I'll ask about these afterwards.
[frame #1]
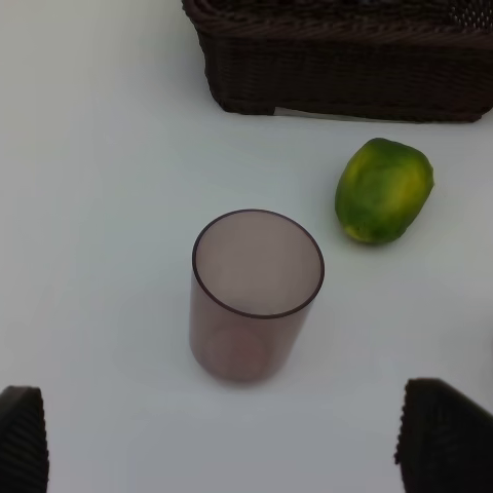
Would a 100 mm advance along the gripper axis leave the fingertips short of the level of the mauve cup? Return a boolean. true
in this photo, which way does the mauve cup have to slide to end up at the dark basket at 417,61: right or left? right
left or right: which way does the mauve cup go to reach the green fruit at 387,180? right
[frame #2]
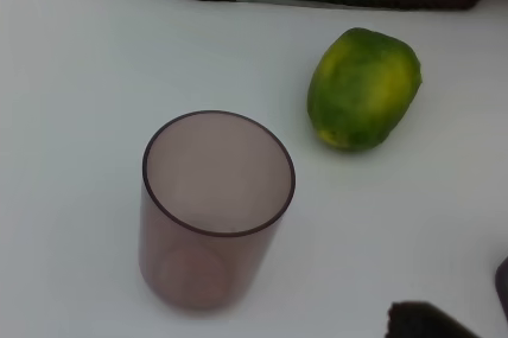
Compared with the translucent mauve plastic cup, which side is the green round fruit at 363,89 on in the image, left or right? right
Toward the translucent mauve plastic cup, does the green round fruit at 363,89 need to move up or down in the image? down
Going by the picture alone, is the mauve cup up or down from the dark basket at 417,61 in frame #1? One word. down
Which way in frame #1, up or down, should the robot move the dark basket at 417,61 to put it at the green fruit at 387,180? down
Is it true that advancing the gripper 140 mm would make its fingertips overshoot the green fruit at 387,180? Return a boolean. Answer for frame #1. false
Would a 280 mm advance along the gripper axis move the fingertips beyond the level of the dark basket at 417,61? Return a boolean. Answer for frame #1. false
